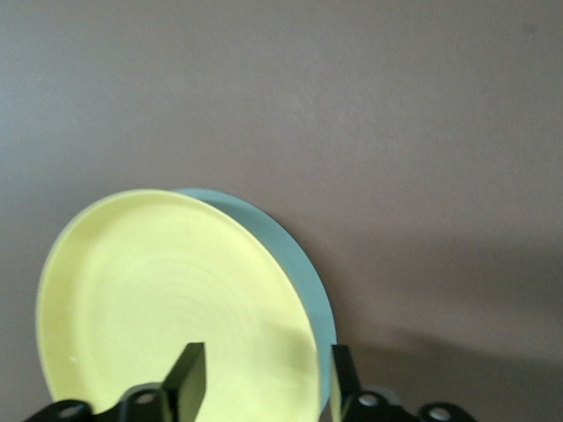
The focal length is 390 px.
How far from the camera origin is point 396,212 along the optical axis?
198mm

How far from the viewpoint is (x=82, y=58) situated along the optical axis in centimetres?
26.9

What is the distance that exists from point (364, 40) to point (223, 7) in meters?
0.085

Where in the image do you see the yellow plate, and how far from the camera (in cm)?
[171, 313], 22.8 cm

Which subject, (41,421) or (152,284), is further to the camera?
(152,284)

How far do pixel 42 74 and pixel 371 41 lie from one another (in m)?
0.232

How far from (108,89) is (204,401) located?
204mm

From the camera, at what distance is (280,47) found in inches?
8.44

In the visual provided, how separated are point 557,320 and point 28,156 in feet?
1.146

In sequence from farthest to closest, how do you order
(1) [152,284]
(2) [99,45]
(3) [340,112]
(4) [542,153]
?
(2) [99,45]
(1) [152,284]
(3) [340,112]
(4) [542,153]

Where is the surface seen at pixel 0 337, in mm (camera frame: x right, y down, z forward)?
(-232, 105, 327)

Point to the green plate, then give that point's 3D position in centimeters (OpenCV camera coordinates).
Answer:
(298, 268), at (0.9, 3.1, 20.9)

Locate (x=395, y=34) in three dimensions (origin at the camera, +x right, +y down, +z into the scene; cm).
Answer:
(5.6, -8.6, 19.1)

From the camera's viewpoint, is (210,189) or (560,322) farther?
(210,189)

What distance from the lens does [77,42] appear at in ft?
0.883

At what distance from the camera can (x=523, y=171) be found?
0.573 ft

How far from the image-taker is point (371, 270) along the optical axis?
0.205 metres

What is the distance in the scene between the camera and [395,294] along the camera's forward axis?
0.662 ft

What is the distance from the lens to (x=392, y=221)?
19.9 centimetres
